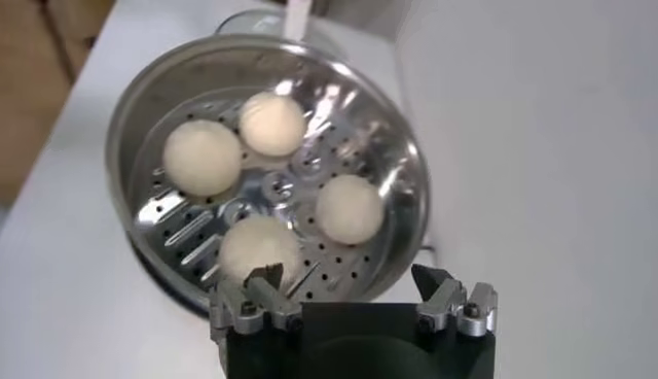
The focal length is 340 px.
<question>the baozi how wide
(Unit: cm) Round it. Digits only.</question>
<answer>7</answer>
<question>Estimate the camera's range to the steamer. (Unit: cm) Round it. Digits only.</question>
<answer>38</answer>
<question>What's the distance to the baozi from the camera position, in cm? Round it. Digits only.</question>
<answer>35</answer>
